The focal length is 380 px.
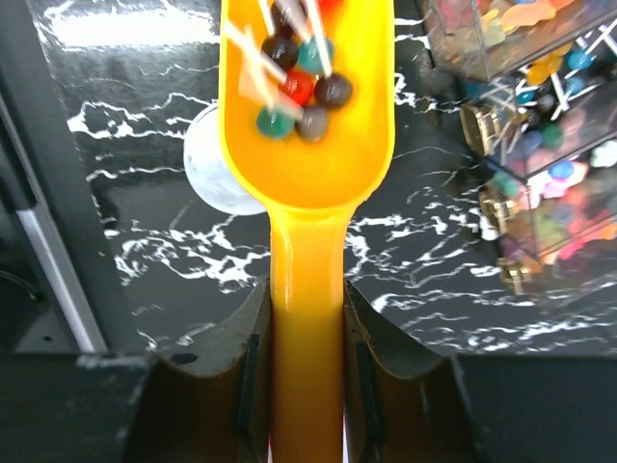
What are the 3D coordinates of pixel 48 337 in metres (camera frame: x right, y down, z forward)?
(-0.230, 0.088, 0.326)

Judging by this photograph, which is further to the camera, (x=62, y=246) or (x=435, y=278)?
(x=435, y=278)

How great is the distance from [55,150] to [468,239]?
35.3cm

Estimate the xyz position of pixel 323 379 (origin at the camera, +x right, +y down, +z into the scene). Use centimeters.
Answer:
(0.3, 4.2, 11.1)

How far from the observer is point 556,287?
427mm

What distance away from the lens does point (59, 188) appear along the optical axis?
0.898 feet

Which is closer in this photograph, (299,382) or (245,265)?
(299,382)

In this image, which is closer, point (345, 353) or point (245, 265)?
point (345, 353)

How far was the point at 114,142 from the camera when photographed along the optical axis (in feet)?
0.853

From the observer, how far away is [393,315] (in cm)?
40.4

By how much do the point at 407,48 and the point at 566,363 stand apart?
0.901 feet

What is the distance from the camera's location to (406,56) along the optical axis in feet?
0.874

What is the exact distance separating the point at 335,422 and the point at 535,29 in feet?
0.902

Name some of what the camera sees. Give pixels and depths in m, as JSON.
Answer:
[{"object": "scoop", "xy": [306, 148], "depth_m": 0.146}]

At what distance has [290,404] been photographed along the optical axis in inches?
4.33

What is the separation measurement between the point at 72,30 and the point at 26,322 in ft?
0.759

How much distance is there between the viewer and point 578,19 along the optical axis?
244 millimetres

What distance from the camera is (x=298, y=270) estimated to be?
0.377 feet
